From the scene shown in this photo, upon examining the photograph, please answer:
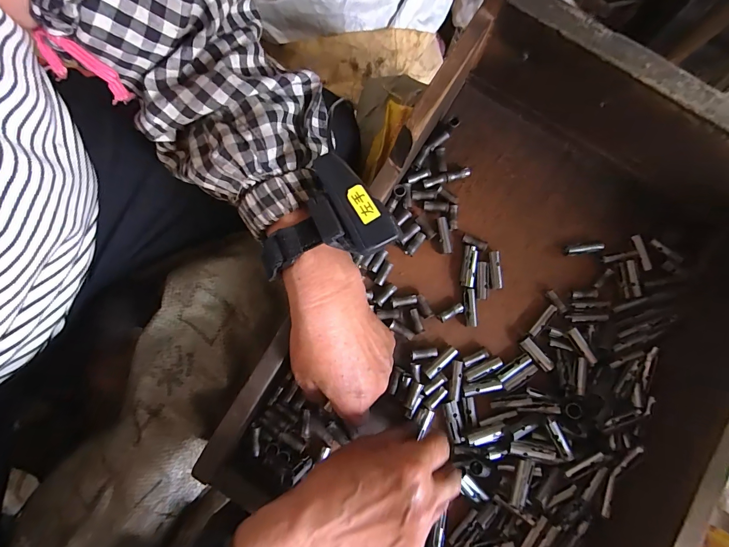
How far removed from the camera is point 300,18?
1.679 ft

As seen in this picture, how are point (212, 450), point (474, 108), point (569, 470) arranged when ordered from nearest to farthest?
point (212, 450)
point (569, 470)
point (474, 108)

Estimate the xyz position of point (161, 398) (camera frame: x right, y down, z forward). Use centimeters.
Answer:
(-18.6, 11.4, 32.6)

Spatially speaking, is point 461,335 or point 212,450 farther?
point 461,335

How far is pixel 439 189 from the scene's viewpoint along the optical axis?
35.8cm

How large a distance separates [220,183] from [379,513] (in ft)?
0.80

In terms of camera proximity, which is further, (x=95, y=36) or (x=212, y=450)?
(x=212, y=450)

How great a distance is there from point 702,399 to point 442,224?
358 mm

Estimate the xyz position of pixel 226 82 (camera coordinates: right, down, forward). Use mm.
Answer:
(-89, -124, 231)

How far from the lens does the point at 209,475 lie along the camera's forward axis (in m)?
0.27

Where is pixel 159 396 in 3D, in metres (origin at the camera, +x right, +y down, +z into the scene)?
(-0.188, 0.113, 0.327)

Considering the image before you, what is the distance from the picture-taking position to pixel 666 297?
0.35 meters

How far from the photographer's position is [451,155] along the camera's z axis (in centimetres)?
37.3

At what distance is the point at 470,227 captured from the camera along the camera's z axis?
0.36m

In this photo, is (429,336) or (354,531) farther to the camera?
(429,336)

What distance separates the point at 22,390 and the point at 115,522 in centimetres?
29.4

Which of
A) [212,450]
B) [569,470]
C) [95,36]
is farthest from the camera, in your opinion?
[569,470]

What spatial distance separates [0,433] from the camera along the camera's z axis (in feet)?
1.44

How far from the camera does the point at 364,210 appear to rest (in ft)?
0.75

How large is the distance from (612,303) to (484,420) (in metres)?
0.17

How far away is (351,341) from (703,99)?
32.0cm

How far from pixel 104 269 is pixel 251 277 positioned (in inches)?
5.93

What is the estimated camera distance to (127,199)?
34.6 centimetres
